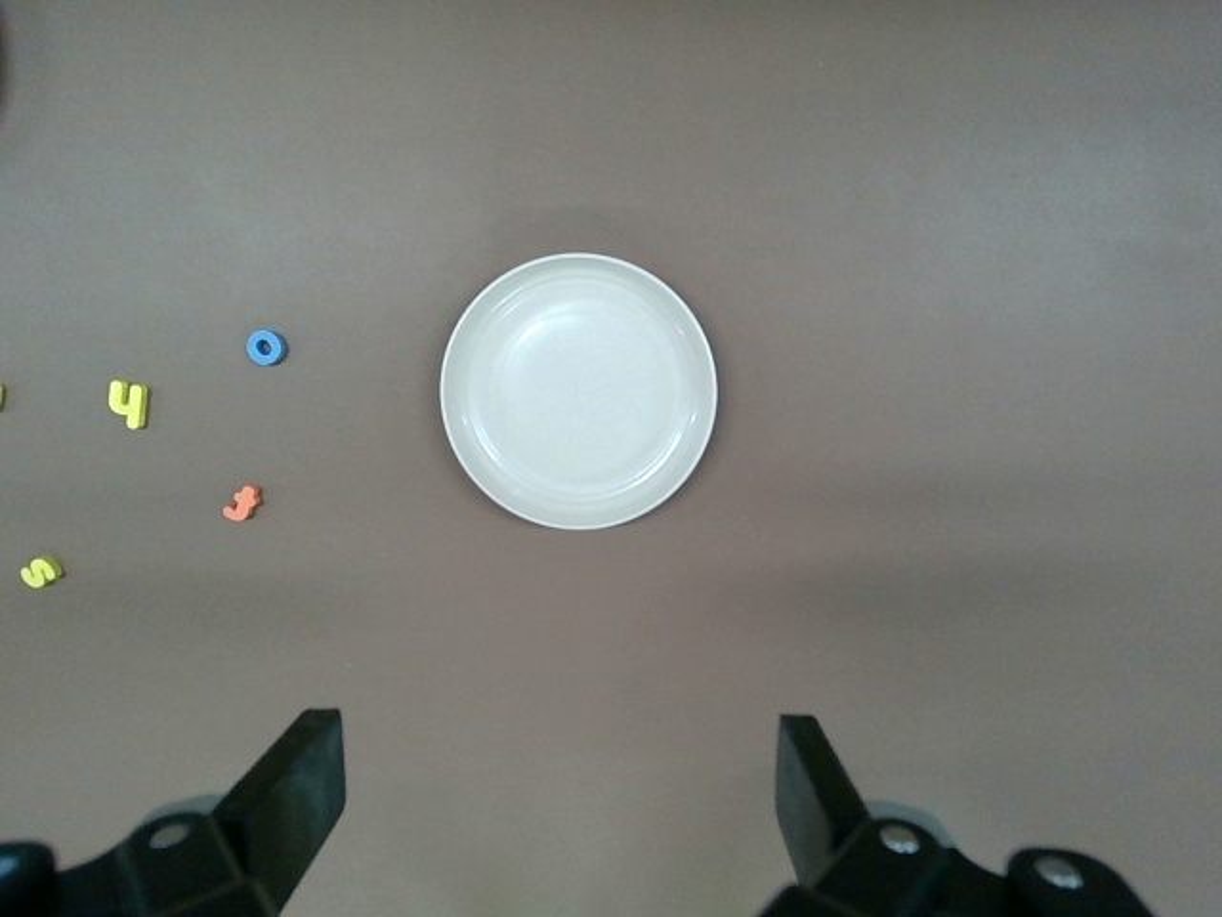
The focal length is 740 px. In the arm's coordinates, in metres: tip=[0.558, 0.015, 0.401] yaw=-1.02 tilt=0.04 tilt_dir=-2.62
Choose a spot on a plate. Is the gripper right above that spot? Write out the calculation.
Plate: at (579, 373)
Where the gripper would land: (596, 457)
Gap right in the image ≈ -0.012 m
Gap up in the image ≈ 0.063 m
Image right, in the arm's axes = (cos(yaw), sin(yaw)) = (cos(-1.02), sin(-1.02)) = (0.523, -0.852)
Image up, in the arm's axes = (-sin(yaw), cos(yaw)) = (0.852, 0.523)
Move = gap right * image right + gap up * image up = -0.012 * (0.523, -0.852) + 0.063 * (0.852, 0.523) = (0.047, 0.043) m
Target = tip + move = (0.558, 0.015) + (0.047, 0.043) = (0.605, 0.058) m
Length of the move = sqrt(0.047^2 + 0.043^2) = 0.064 m
Lined up (within 0.02 m)? 0.064 >= 0.02, so no
